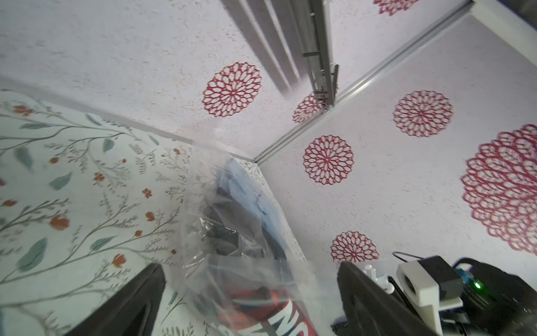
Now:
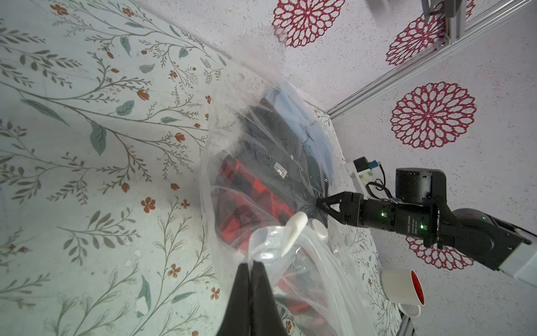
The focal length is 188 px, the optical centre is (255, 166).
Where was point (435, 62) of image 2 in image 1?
[323, 121]
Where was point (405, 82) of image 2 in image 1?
[308, 134]
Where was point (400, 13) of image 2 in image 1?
[298, 92]
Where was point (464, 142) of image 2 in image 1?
[352, 178]
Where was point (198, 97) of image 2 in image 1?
[134, 195]
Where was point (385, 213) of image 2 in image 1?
moved
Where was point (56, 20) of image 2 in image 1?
out of view
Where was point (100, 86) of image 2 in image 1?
out of view
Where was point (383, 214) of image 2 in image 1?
moved
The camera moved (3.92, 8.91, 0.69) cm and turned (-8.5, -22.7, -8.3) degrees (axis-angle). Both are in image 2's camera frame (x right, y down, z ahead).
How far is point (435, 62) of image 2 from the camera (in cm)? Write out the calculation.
In image 1: (323, 121)
Lens distortion: small, but non-square pixels can throw off triangulation
Depth ~ 62.0 cm
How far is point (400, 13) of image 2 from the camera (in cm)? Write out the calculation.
In image 1: (298, 92)
Lens distortion: small, but non-square pixels can throw off triangulation
Depth ~ 48.0 cm
